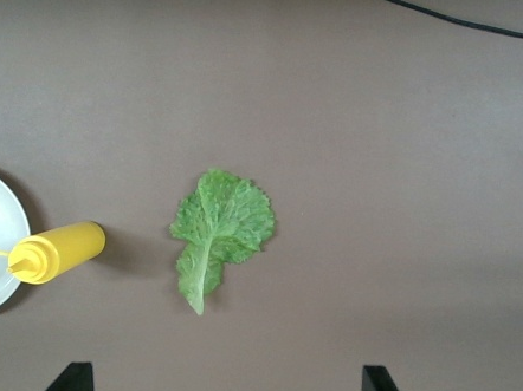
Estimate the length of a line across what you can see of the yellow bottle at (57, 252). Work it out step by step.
Real size ≈ 4.3 cm
Endpoints: (46, 232), (66, 270)
Apparent size = √((66 - 46)² + (270 - 232)²) = 43 px
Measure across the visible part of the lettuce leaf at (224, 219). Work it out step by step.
Real size ≈ 14.1 cm
Endpoints: (178, 271), (255, 186)
Apparent size = √((255 - 178)² + (271 - 186)²) = 115 px
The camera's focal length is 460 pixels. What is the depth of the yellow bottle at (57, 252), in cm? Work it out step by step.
Depth = focal length · real size / apparent size = 460 · 4.3 / 43 = 46.0 cm
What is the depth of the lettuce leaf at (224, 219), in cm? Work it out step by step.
Depth = focal length · real size / apparent size = 460 · 14.1 / 115 = 56.4 cm
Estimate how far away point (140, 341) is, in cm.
58.9
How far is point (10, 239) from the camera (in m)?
0.57
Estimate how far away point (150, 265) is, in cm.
58.2
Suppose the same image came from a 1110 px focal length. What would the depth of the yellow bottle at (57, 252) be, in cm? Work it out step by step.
Depth = focal length · real size / apparent size = 1110 · 4.3 / 43 = 111.0 cm
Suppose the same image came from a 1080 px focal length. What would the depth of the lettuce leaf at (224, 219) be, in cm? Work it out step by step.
Depth = focal length · real size / apparent size = 1080 · 14.1 / 115 = 132.4 cm
